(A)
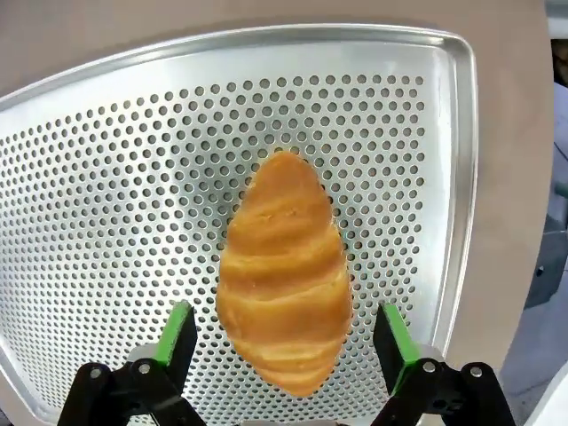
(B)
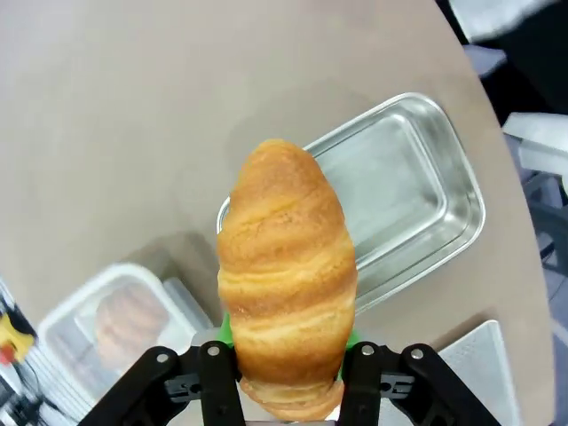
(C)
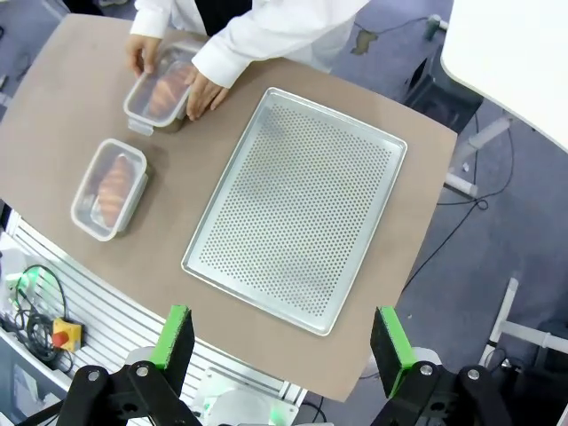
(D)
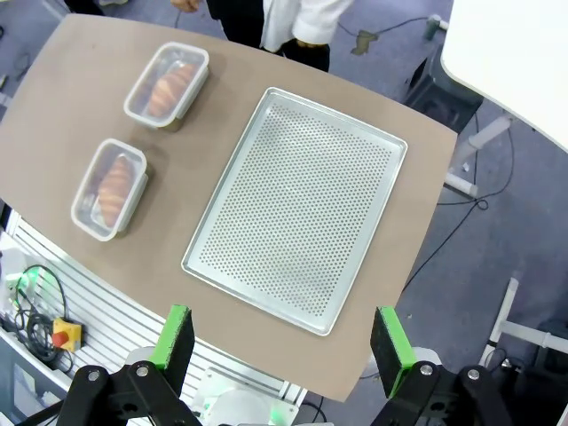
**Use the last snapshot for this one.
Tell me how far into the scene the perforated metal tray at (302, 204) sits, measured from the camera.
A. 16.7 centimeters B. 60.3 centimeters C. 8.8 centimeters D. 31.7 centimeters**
B

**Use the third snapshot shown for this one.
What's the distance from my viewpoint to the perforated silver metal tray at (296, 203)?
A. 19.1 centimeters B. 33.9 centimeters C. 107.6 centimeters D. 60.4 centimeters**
D

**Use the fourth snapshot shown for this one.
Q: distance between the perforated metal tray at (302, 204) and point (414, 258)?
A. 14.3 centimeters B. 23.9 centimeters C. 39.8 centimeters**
B

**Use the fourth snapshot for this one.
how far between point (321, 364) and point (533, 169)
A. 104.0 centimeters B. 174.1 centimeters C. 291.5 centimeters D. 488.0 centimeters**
B

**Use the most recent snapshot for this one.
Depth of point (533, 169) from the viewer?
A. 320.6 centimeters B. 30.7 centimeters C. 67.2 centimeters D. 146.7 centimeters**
D

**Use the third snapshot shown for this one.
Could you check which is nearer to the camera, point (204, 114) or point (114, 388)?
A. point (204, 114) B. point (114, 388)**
B

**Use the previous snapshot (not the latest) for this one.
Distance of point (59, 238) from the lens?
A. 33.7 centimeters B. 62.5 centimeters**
B

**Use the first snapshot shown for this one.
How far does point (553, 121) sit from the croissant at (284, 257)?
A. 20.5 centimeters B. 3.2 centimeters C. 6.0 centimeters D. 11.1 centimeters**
A

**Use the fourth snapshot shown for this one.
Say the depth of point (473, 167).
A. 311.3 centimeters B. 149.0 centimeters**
B

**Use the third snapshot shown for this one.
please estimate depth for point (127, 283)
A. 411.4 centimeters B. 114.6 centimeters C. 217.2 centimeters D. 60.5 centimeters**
D

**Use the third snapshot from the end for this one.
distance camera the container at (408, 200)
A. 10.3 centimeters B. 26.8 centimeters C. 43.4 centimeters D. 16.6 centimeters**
B

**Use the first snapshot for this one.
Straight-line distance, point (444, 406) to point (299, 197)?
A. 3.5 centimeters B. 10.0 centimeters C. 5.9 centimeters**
B

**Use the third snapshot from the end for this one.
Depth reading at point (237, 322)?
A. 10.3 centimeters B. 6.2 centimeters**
A

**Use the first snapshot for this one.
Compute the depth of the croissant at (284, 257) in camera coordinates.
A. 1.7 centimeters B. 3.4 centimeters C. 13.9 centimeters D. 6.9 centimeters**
C

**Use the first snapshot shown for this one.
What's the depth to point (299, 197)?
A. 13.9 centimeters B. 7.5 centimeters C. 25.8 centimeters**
A

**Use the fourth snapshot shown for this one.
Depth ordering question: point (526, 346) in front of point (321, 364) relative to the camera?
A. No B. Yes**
A

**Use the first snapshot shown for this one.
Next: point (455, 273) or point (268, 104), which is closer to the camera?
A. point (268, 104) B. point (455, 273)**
A

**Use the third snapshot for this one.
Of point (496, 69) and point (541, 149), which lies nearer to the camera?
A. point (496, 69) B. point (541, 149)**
A

